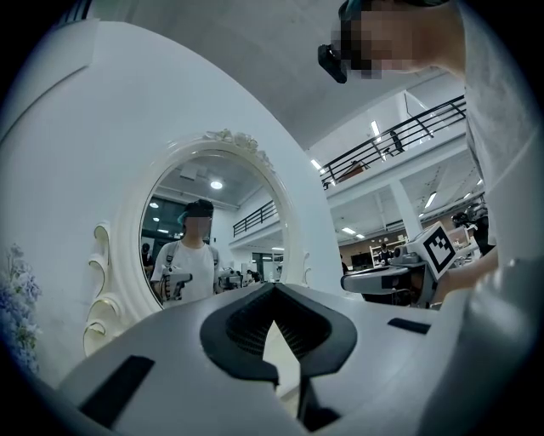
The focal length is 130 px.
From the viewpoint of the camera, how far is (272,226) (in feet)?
12.719

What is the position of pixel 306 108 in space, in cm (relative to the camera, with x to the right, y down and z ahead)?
(98.9, -314.5, 294.3)

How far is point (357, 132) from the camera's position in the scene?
3352mm

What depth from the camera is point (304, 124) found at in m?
3.363

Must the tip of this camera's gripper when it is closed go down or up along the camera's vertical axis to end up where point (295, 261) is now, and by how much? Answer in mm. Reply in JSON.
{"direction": "down", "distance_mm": 106}

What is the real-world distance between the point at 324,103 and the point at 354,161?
1.901m

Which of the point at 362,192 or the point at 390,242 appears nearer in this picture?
the point at 362,192

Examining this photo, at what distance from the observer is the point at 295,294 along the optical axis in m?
0.084

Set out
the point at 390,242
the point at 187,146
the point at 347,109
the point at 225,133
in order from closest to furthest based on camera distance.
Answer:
the point at 187,146, the point at 225,133, the point at 347,109, the point at 390,242

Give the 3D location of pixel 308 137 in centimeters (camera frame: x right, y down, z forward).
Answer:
(118.6, -264.5, 370.5)

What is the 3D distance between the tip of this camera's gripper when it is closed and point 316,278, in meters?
0.490

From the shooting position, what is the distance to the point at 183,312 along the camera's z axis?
0.177 ft

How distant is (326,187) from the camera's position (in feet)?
10.756

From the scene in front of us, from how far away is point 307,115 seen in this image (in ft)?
10.207

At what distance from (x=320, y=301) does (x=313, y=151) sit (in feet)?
16.095

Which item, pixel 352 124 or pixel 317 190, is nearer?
pixel 317 190

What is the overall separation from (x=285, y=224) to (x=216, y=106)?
0.628m

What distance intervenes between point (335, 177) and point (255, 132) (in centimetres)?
322.8

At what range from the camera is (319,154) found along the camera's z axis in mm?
4170

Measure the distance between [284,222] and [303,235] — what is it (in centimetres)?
9.3

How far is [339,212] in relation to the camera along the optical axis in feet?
10.733

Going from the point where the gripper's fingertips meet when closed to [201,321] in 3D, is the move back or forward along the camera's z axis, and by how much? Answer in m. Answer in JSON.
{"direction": "back", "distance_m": 0.060}

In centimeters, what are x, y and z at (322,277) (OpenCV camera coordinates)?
(24.5, 28.4, 56.5)

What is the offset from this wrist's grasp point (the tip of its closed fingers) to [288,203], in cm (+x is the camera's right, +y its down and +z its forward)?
(6.1, -11.6, 41.1)

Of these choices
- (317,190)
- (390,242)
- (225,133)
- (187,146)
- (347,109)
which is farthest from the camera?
(390,242)

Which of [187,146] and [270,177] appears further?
[270,177]

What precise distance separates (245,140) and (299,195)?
0.365m
